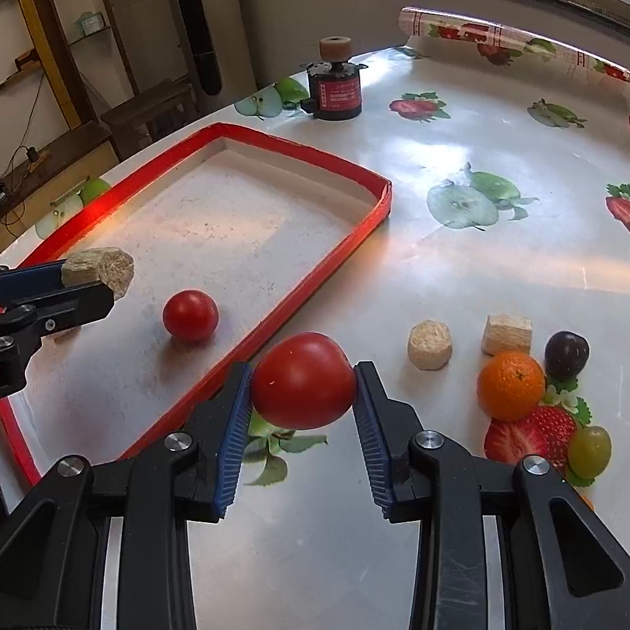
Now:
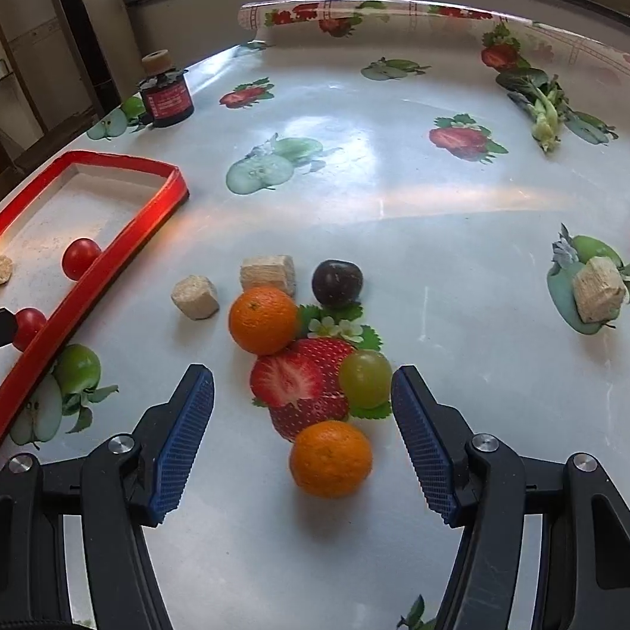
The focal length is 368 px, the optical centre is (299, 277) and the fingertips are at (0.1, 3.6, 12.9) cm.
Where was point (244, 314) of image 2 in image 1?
[511, 383]
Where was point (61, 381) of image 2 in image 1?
[253, 417]
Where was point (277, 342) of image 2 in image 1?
[526, 411]
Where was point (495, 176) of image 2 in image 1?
out of view
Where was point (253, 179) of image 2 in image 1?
[458, 212]
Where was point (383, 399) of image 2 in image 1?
[598, 471]
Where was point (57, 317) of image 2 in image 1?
[256, 334]
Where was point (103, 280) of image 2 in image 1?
[304, 296]
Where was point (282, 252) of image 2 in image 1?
[520, 313]
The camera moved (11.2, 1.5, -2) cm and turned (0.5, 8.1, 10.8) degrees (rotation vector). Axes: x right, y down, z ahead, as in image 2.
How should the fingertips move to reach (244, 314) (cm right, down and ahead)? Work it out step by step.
Same point in image 1: (511, 383)
Lens distortion: too large to triangulate
Estimated depth ≈ 17.9 cm
Right of the camera = (x - centre x) * depth / focal length = (244 - 299) * 17.9 / 368 = -2.7 cm
Down from the camera = (y - centre y) * depth / focal length = (314 - 277) * 17.9 / 368 = 1.8 cm
From the fingertips = (right, down, depth) - fingertips = (-2.7, 1.8, 17.9) - (0.1, 3.6, 12.9) = (-2.8, -1.8, 5.0) cm
Between the fingers? no
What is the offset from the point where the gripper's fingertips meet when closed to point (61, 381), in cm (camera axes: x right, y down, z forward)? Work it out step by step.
Same point in image 1: (253, 417)
Lens distortion: too large to triangulate
Estimated depth ≈ 19.8 cm
Right of the camera ≈ -15.7 cm
Down from the camera ≈ 6.9 cm
From the fingertips = (right, down, depth) - fingertips = (-15.7, 6.9, 19.8) - (0.1, 3.6, 12.9) = (-15.8, 3.3, 6.9) cm
Between the fingers? no
